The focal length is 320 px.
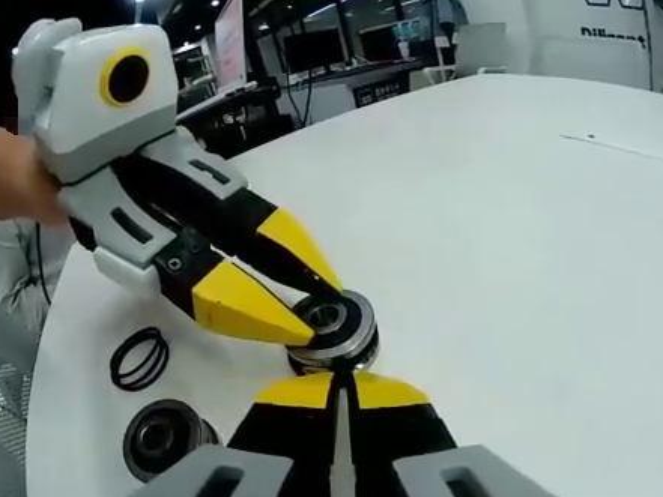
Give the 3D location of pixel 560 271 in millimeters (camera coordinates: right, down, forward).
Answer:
(121, 15, 137)

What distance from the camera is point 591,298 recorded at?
11.6 cm

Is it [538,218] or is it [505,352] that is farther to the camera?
[538,218]

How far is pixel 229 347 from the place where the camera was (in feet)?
0.52

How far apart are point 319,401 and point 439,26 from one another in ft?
8.23

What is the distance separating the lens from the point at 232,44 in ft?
1.98

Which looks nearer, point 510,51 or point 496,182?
point 496,182

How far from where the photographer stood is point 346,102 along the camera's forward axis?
192.3 centimetres

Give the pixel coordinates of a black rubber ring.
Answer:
[152,374]

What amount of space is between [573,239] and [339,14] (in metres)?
4.55

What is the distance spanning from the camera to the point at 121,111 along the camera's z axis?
0.11 metres

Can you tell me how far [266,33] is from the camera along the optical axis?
162.35 inches

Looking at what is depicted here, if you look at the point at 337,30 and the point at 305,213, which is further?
the point at 337,30

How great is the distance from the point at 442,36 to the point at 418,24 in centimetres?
23.3

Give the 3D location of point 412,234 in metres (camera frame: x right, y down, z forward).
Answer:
(0.053, -0.008, 0.203)

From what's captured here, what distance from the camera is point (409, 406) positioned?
3.31 inches

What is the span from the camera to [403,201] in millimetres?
244

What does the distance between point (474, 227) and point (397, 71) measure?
2157mm
